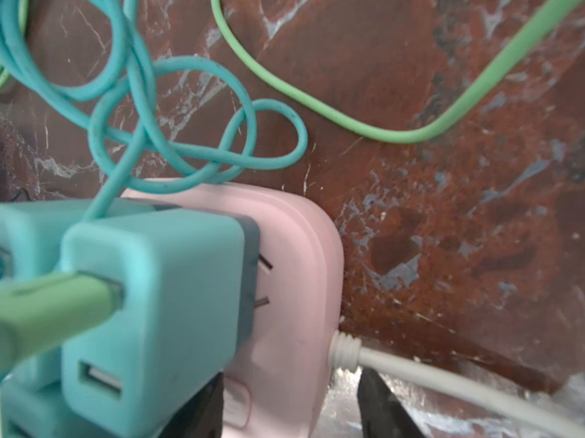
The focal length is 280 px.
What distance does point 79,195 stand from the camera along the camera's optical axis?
0.564ft

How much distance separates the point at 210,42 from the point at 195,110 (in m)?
0.029

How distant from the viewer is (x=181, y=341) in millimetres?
60

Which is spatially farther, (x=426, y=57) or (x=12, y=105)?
(x=12, y=105)

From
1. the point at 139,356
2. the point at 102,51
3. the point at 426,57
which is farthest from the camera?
the point at 102,51

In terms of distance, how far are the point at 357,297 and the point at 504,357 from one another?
0.165ft

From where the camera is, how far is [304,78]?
113mm

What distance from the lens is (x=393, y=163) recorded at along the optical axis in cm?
10.3

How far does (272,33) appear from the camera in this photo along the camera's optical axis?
0.381ft

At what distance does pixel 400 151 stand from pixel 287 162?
4.1 centimetres

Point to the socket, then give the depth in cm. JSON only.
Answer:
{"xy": [287, 271], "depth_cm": 8.9}

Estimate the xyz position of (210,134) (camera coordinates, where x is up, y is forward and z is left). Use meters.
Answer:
(0.037, 0.132, 0.039)

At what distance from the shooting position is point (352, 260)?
0.368 ft

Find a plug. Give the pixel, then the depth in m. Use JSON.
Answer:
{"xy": [152, 306], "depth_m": 0.052}

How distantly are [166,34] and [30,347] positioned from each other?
143 millimetres

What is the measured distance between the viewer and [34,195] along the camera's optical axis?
0.190m

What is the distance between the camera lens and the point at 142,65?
0.079 meters

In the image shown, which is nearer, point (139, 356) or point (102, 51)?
point (139, 356)

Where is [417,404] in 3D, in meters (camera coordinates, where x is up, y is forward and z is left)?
(-0.065, 0.107, -0.047)
